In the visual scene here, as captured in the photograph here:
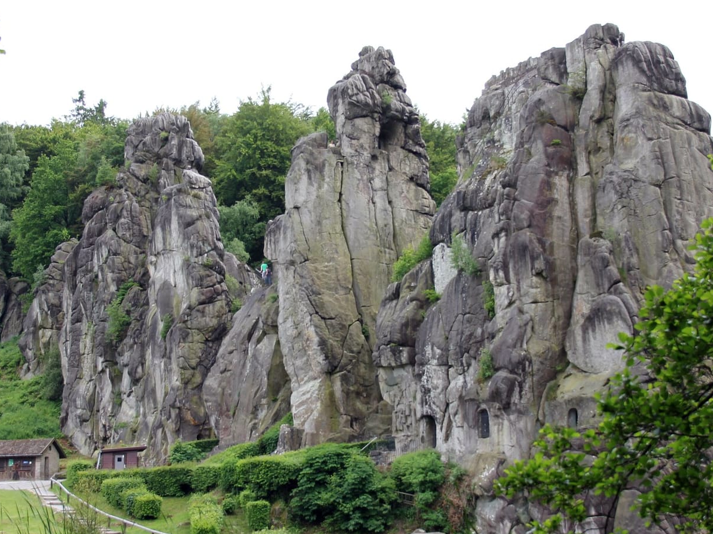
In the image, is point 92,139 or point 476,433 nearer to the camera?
point 476,433

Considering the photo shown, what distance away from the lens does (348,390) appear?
40.0 meters

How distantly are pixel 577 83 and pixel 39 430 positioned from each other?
3972 cm

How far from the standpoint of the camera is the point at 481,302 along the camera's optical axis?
32.0 metres

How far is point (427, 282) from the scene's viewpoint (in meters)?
36.4

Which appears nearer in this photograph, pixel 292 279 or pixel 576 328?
pixel 576 328

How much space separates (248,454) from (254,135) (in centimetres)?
3139

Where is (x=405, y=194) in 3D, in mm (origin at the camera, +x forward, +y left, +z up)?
(45496, -2587, 3855)

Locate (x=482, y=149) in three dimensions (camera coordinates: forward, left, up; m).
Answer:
(38.38, -5.62, 5.25)

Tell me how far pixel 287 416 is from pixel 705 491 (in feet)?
105

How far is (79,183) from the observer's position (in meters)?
68.8

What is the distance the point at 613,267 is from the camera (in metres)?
29.3

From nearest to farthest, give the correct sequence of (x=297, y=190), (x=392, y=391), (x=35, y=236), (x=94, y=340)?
1. (x=392, y=391)
2. (x=297, y=190)
3. (x=94, y=340)
4. (x=35, y=236)

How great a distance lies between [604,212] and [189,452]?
22968 mm

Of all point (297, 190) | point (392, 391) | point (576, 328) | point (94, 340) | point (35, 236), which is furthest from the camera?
point (35, 236)

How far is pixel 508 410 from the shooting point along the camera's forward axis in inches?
1145

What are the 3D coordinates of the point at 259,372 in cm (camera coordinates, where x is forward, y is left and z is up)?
(4332, 492, -535)

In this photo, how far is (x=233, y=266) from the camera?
52765 mm

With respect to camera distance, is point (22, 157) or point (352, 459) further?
point (22, 157)

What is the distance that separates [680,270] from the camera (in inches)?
1135

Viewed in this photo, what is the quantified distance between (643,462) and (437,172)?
53619mm

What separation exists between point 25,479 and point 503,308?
26.4 metres

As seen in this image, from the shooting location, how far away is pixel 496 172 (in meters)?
34.8
